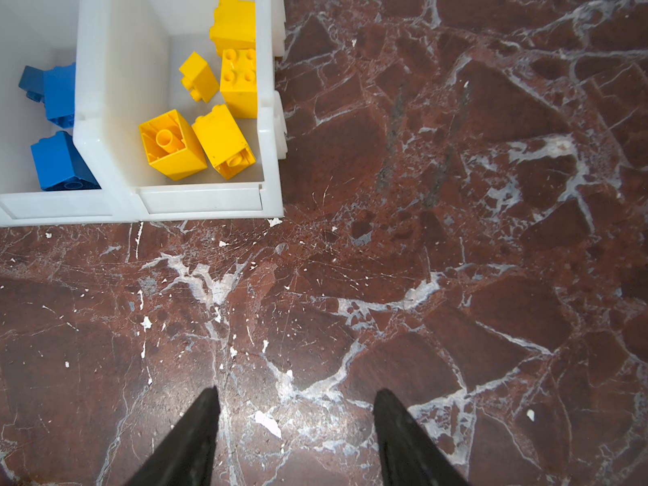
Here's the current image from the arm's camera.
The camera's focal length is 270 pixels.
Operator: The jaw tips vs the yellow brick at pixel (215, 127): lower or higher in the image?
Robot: Lower.
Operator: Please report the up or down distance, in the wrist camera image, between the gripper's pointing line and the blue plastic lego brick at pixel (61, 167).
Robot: Up by 0.039 m.
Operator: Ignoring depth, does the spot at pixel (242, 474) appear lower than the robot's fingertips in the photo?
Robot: Yes.
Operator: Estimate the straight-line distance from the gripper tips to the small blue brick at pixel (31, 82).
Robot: Approximately 0.322 m.
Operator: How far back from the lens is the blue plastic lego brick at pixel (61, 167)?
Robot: Approximately 0.226 m.
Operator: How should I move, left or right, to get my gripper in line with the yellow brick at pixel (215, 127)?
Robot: Left.
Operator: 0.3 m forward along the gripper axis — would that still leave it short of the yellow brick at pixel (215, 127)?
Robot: No.
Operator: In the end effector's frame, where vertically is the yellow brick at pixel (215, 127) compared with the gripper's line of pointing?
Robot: Up by 0.068 m.
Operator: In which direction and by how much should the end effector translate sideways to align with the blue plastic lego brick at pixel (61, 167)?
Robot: Left by 0.195 m.
